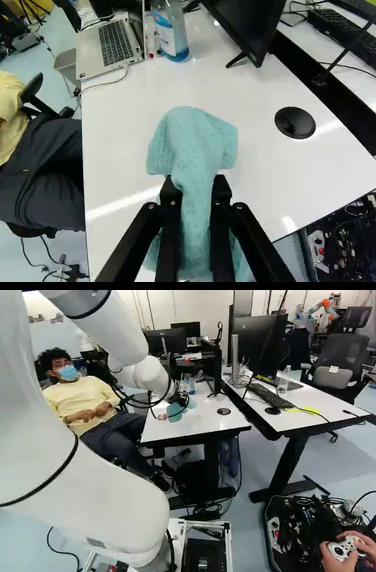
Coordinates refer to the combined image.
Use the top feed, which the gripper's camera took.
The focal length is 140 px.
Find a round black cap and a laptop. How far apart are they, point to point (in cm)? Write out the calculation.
Round black cap: at (295, 122), depth: about 32.6 cm
Laptop: at (112, 44), depth: about 50.5 cm
Offset in the image plane: about 62.5 cm
Depth offset = 50.5 - 32.6 = 17.9 cm
Straight-line distance = sqrt(offset in the image plane^2 + depth offset^2) = sqrt(62.5^2 + 17.9^2) = 65.0 cm
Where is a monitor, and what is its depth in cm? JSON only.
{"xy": [246, 24], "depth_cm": 34.0}
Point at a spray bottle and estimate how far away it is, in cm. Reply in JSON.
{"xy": [170, 33], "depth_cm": 37.6}
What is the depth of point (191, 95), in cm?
38.9
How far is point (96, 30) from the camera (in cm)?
55.8
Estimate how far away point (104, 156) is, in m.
0.333
